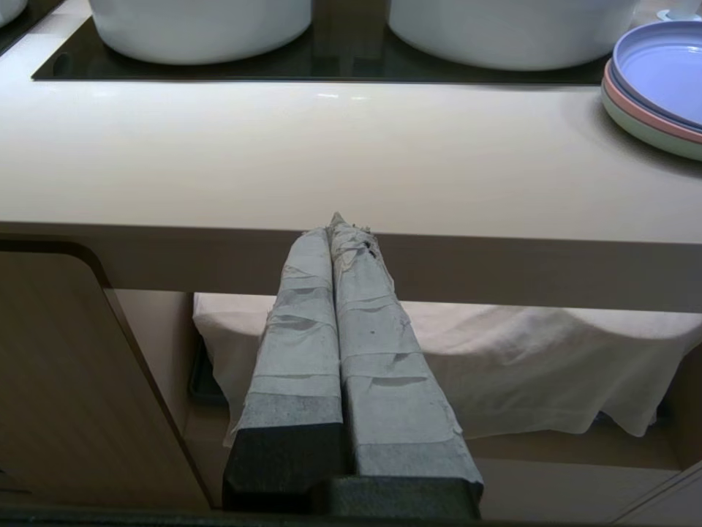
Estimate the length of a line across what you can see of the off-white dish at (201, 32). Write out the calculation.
Real size: about 27.5 cm
Edge pixels: (99, 32), (302, 32)
Size in pixels = 302 - 99 = 203 px
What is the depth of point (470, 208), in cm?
40.3
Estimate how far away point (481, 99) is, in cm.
53.8
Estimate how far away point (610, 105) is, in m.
0.481
